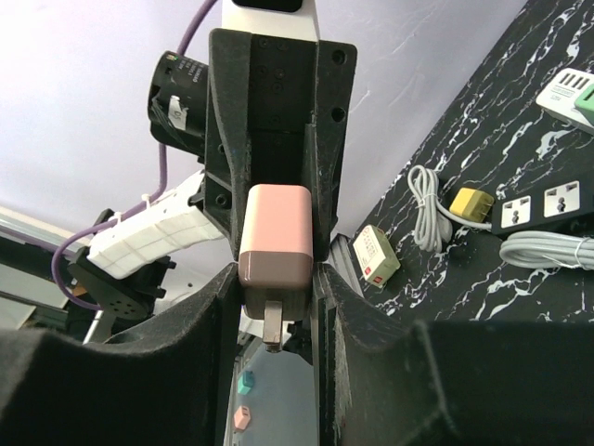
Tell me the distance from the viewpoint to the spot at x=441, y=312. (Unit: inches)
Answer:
Approx. 19.2 inches
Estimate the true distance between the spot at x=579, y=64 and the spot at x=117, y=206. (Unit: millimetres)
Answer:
Approx. 813 millimetres
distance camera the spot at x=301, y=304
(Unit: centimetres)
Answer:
Approx. 13.2 centimetres
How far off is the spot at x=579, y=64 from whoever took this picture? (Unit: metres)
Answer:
Approx. 0.458 metres
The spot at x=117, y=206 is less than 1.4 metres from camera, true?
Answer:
Yep
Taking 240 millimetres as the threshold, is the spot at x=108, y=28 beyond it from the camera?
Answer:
Yep
